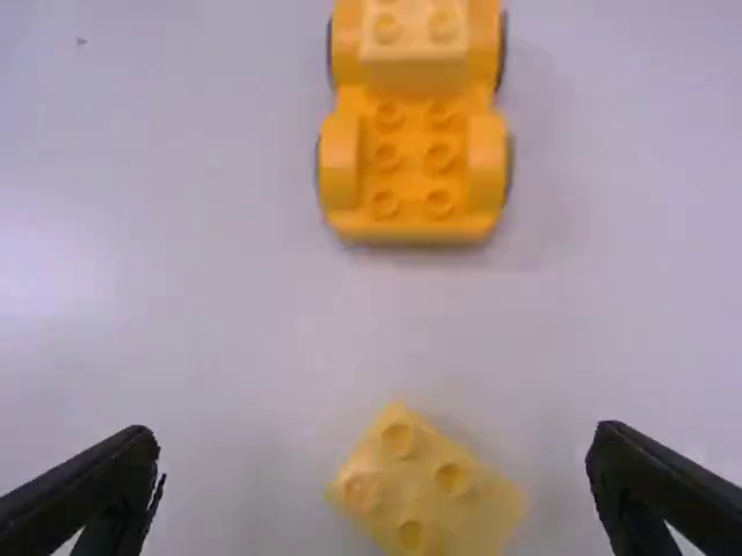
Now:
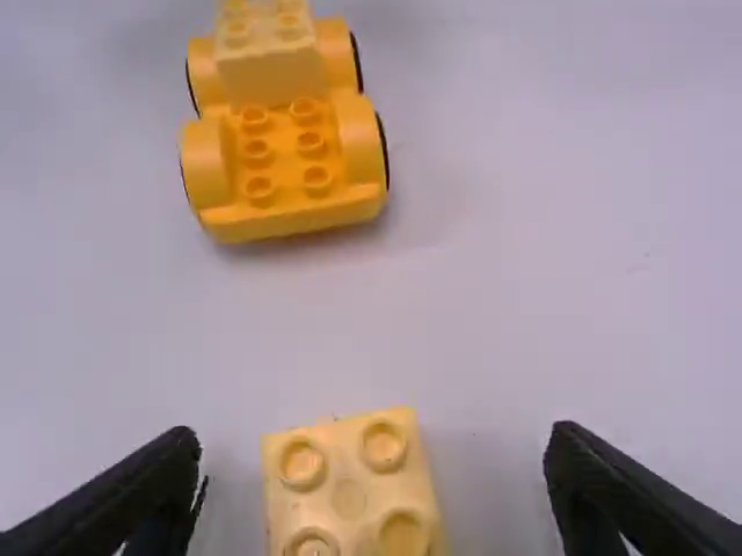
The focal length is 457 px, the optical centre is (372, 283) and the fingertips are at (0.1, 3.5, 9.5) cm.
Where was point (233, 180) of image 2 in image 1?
[361, 184]
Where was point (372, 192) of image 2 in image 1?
[487, 222]
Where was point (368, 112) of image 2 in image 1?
[499, 137]
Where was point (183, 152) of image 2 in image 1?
[322, 146]
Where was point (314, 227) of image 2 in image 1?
[427, 242]
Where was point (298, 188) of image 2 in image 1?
[420, 204]
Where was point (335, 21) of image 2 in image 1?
[490, 2]
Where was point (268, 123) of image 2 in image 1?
[401, 120]
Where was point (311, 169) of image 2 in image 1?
[435, 192]
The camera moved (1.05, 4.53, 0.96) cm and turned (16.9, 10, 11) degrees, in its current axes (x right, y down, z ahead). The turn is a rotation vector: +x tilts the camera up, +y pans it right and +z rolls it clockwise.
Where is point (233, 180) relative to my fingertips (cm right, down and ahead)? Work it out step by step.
Match in image 1: (361, 184)
Lens distortion: small
With the camera's turn undone = (361, 184) rotated by (-16.9, -10, -11) degrees = (275, 331)
Shift in y = 331 - 180 = 151 px
Pixels from centre = 331 - 283 = 48 px
Depth = (focal length × move down - pixels from centre × move ahead) / shift = (457 × 4.53 - 48 × 0.96) / 151 = (2070.21 - 46.08) / 151 = 2024.13 / 151 = 13.4 cm
Right of the camera = (x - centre x) × depth / focal length = (233 - 372) × 13.4 / 457 = -4.1 cm
Down from the camera = (y - centre y) × depth / focal length = (180 - 283) × 13.4 / 457 = -3.0 cm
From the fingertips = (right, down, depth) - fingertips = (-4.1, -3.0, 13.4) - (0.1, 3.5, 9.5) = (-4.2, -6.5, 3.9) cm
Would the fingertips close on that exact spot? no
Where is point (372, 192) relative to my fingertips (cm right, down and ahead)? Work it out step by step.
Match in image 1: (487, 222)
Lens distortion: small
With the camera's turn undone = (487, 222) rotated by (-16.9, -10, -11) degrees = (404, 344)
Shift in y = 344 - 192 = 152 px
Pixels from centre = 344 - 283 = 61 px
Depth = (focal length × move down - pixels from centre × move ahead) / shift = (457 × 4.53 - 61 × 0.96) / 152 = (2070.21 - 58.56) / 152 = 2011.65 / 152 = 13.2 cm
Right of the camera = (x - centre x) × depth / focal length = (372 - 372) × 13.2 / 457 = 0.0 cm
Down from the camera = (y - centre y) × depth / focal length = (192 - 283) × 13.2 / 457 = -2.6 cm
From the fingertips = (right, down, depth) - fingertips = (0.0, -2.6, 13.2) - (0.1, 3.5, 9.5) = (-0.1, -6.1, 3.7) cm
Would the fingertips close on that exact spot? no
